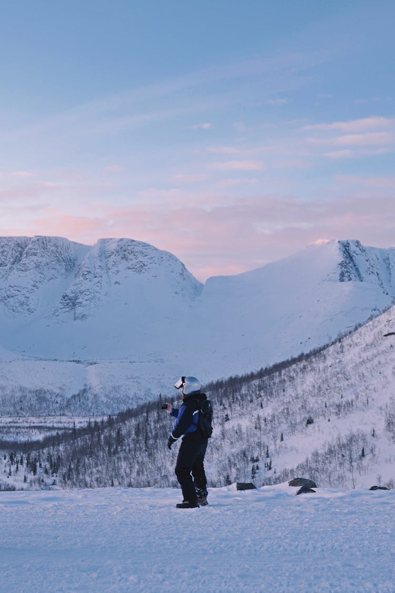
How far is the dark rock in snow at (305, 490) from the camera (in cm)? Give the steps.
Edges: (295, 494), (315, 491)
Physical size ≈ 38.1 cm
Size in the image = √((315 - 295)² + (494 - 491)²) = 20 px
Focal length ≈ 560 px
Depth = focal length × physical size / size in the image = 560 × 38.1 / 20 = 1066.8 cm
